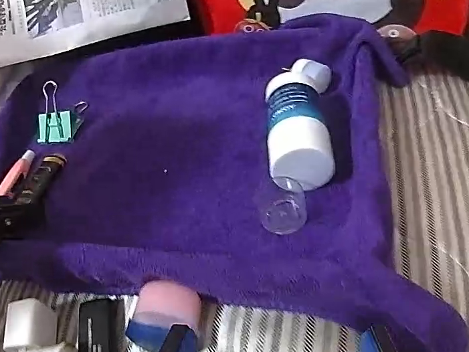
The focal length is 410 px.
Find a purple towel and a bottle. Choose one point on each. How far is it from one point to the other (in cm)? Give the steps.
Purple towel: pixel (167, 166), depth: about 27.3 cm
Bottle: pixel (297, 142), depth: about 21.7 cm
Difference across the image: about 8.6 cm
Depth difference = 27.3 - 21.7 = 5.6 cm
Distance = sqrt(difference across the image^2 + depth difference^2) = sqrt(8.6^2 + 5.6^2) = 10.3 cm
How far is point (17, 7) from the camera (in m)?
0.280
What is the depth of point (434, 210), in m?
0.226
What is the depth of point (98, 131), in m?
0.312
